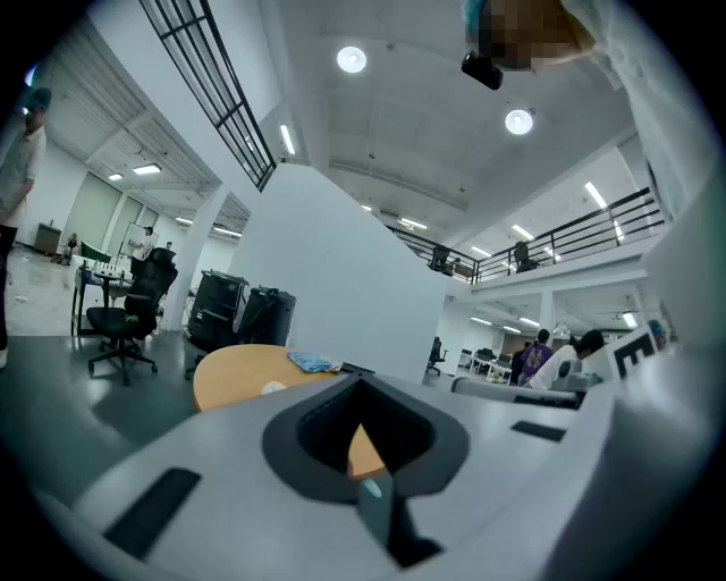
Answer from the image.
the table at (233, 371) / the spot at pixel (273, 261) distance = 2.44 m
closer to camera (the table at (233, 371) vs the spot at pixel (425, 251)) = The table at (233, 371)
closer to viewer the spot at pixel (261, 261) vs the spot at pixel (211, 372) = The spot at pixel (211, 372)
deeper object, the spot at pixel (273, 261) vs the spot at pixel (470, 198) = The spot at pixel (470, 198)
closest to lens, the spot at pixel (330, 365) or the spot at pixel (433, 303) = The spot at pixel (330, 365)
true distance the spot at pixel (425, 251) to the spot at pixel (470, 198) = 2.73 m
